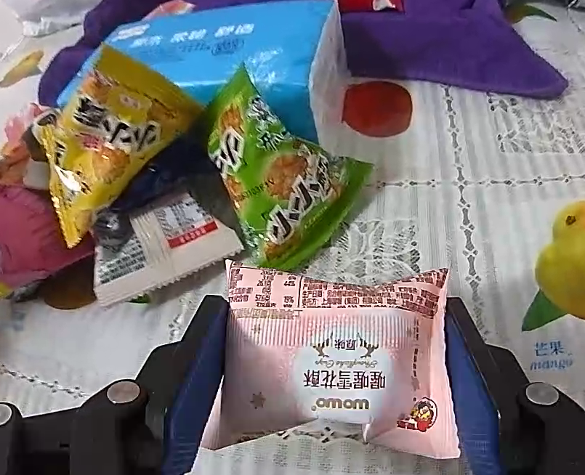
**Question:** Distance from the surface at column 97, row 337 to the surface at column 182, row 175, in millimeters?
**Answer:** roughly 88 mm

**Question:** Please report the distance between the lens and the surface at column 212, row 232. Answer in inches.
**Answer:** Estimated at 7.8 in.

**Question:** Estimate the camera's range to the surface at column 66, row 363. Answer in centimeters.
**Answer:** Maybe 18.4 cm.

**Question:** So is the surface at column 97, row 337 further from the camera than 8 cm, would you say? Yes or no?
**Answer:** yes

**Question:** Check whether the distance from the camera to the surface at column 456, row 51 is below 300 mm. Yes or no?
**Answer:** yes

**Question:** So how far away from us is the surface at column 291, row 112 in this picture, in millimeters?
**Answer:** Depth: 198 mm.

